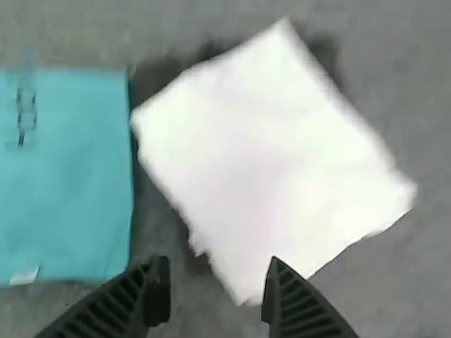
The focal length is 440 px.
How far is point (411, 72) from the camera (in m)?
0.364
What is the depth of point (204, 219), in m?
0.276
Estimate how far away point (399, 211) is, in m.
0.295
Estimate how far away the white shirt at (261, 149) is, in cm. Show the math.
Physical span ≈ 15.4 cm
Opposite edges: (207, 61), (331, 260)
Apparent span = √((331 - 207)² + (260 - 61)²) = 234 px
Distance from the camera = focal length × physical span / apparent span = 440 × 15.4 / 234 = 29.0 cm
